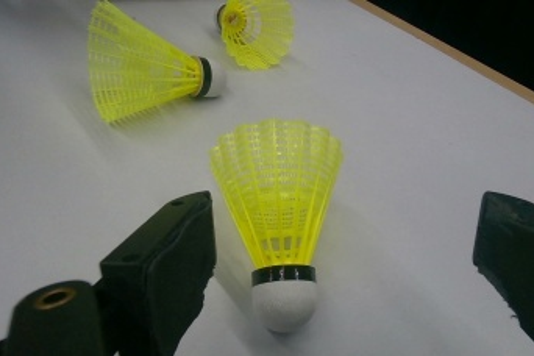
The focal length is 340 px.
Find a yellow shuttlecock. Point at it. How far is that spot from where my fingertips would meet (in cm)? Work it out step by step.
Where the fingertips would meet: at (343, 207), depth ≈ 11.2 cm
Yellow shuttlecock: at (277, 160), depth ≈ 14.2 cm
Ahead = object depth - fingertip depth = 14.2 - 11.2 = 3.0 cm
Right of the fingertips ≈ -2.5 cm
Down from the fingertips ≈ -1.8 cm
Total distance = sqrt(ahead^2 + right^2 + down^2) = sqrt(3.0^2 + (-2.5)^2 + (-1.8)^2) = 4.3 cm
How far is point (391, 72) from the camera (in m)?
0.341
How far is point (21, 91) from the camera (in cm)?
20.8
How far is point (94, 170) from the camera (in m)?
0.178
